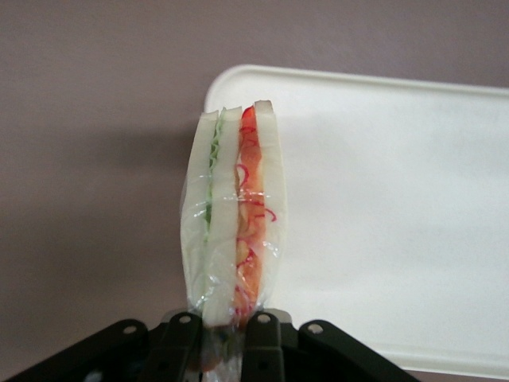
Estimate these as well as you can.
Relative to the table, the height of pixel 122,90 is 0.000 m.
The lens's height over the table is 0.262 m.
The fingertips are 0.120 m off the table.
